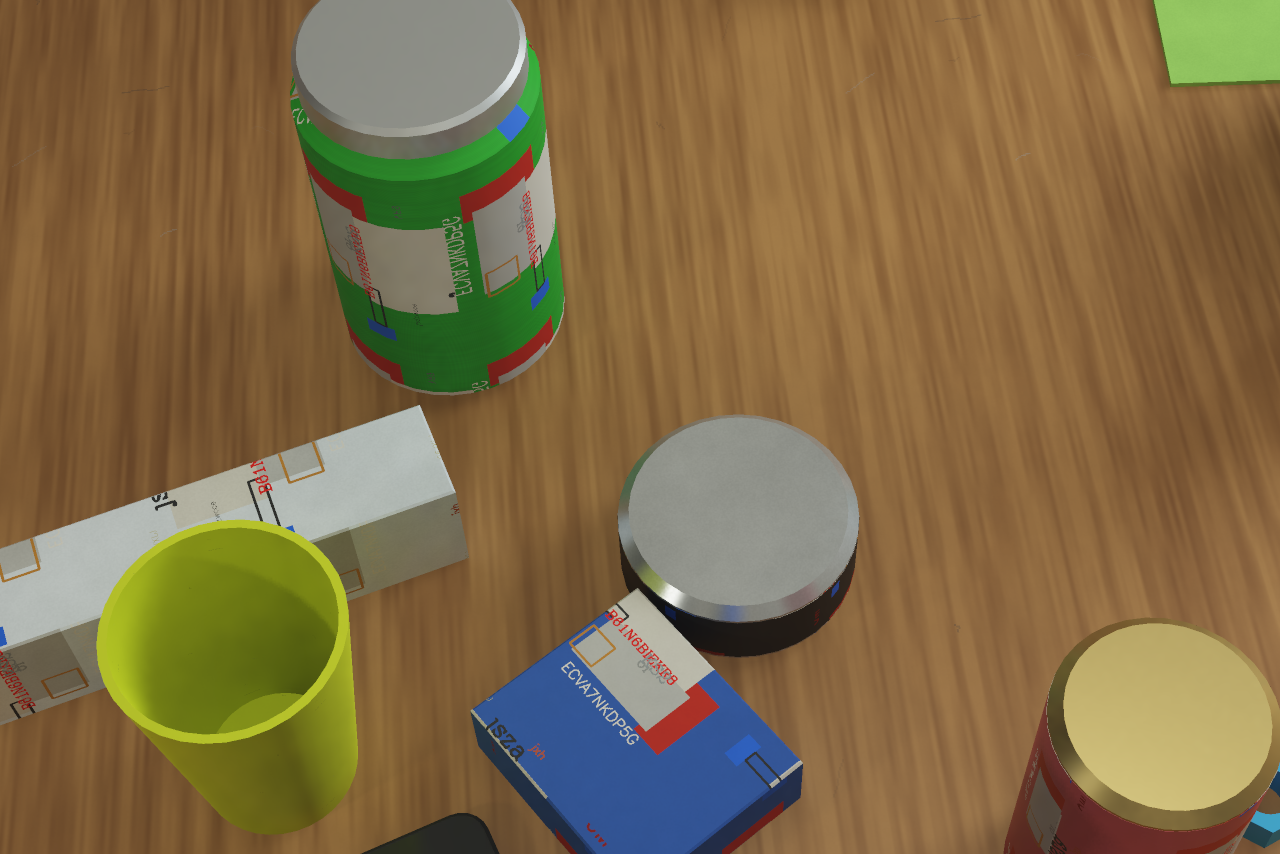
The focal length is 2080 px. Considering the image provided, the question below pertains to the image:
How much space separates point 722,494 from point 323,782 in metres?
0.17

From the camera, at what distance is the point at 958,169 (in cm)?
85.7

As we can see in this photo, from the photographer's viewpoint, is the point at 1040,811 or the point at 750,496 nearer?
the point at 1040,811

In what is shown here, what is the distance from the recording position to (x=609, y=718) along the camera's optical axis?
69.4 centimetres

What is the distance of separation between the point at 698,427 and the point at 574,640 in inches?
3.68

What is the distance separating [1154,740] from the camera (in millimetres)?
583

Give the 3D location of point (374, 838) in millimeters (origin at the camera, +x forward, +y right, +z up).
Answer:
(705, -90, -139)

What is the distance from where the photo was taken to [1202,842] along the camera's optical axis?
22.93 inches

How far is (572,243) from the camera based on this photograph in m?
0.84

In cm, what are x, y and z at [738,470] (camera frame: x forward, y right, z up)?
(73.9, 3.5, -1.5)

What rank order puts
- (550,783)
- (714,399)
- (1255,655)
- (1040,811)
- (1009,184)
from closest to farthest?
(1040,811) → (550,783) → (1255,655) → (714,399) → (1009,184)

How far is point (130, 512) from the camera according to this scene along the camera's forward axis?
0.72 m

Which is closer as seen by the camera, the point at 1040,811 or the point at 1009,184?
the point at 1040,811

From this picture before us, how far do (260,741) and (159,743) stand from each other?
0.03 metres

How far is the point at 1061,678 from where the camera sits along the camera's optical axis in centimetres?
59.7

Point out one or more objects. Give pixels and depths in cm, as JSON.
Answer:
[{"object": "cup", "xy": [236, 666], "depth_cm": 71.4}, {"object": "jar", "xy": [431, 185], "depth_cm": 69.4}]

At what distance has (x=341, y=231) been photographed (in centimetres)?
73.1

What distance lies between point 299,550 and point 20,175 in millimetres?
301
